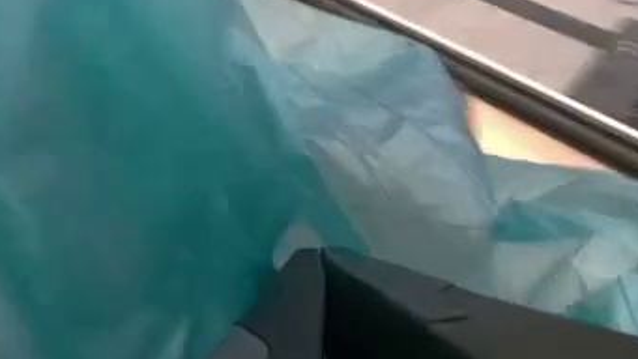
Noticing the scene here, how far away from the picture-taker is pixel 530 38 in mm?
1635

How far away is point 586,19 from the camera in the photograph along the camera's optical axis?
165.0 centimetres

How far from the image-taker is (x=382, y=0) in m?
1.810

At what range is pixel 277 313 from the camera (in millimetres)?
79

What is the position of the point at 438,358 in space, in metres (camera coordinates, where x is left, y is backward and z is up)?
(-0.012, -0.063, -0.018)

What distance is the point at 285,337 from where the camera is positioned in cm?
7.2

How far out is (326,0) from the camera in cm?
61.4

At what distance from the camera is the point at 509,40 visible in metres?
1.640

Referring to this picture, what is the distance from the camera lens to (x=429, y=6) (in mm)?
1763

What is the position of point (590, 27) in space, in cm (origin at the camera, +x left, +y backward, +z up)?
(-70.0, -162.8, 39.8)

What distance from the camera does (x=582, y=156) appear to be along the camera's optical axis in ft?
1.562
